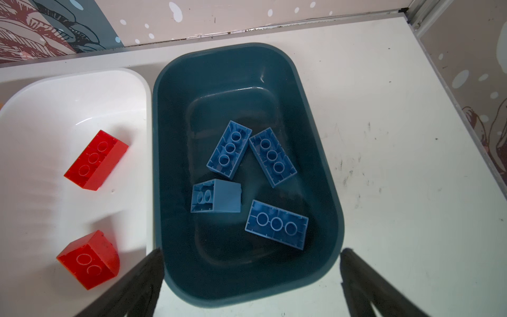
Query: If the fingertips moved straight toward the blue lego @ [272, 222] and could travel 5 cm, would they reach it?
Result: no
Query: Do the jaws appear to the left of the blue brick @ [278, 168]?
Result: yes
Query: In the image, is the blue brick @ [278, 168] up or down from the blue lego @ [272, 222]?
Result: up
